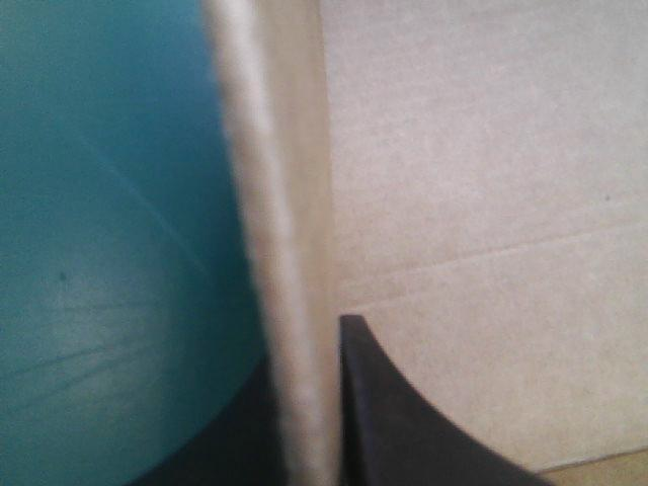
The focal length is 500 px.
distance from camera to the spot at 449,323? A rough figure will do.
15cm.
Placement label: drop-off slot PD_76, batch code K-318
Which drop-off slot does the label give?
Slot PD_76
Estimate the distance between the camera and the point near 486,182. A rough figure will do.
15cm, roughly.
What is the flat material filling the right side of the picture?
It looks like plain brown cardboard with a crease running across it.
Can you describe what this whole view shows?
This is a blurry close-up with a smooth teal surface on the left and a tan, cardboard-like panel on the right. A pale upright edge or strip runs between them, and a dark shape rises from the bottom. The teal surface has a few faint streaks on it.
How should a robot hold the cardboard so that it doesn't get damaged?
Grip it gently by an edge and avoid squeezing hard, since cardboard can dent or bend along a crease.
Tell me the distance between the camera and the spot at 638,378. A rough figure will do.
The camera is 16cm from the spot at 638,378.
